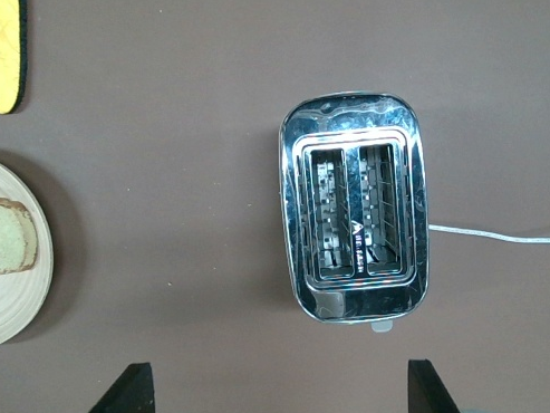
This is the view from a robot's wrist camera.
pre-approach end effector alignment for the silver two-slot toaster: Right: 6.2cm, up: 2.4cm.
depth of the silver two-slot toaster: 46.0cm.
